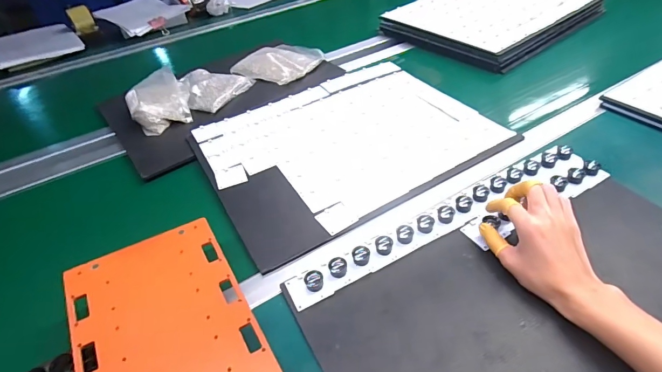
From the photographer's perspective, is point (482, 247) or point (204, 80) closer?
point (482, 247)

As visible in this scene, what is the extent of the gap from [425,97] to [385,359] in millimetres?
519

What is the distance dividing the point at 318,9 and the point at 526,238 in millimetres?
1370

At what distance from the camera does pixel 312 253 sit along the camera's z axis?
50.2 centimetres

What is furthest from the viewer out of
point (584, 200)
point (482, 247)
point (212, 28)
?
point (212, 28)

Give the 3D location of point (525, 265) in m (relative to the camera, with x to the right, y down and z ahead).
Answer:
(0.215, 0.088, 0.417)

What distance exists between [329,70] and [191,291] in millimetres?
615

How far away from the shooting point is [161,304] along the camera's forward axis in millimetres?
396

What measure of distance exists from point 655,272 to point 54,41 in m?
1.496

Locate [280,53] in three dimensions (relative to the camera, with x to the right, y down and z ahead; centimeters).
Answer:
(-12.0, -31.5, 90.0)

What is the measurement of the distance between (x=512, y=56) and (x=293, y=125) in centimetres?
50.8

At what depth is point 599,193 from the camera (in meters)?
0.533

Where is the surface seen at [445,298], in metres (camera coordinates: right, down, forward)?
(0.130, 0.129, 0.433)

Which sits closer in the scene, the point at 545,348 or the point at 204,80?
the point at 545,348

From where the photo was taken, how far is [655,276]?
1.424 ft

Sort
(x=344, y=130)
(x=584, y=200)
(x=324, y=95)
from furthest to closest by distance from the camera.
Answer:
(x=324, y=95) → (x=344, y=130) → (x=584, y=200)

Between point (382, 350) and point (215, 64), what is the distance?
4.284 feet

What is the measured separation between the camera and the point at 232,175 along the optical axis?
621mm

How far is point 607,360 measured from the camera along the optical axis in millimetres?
363

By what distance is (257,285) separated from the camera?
46.5 cm

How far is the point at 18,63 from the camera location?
1.034m

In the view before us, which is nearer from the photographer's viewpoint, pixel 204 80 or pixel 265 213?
pixel 265 213

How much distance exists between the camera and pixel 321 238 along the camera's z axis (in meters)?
0.518
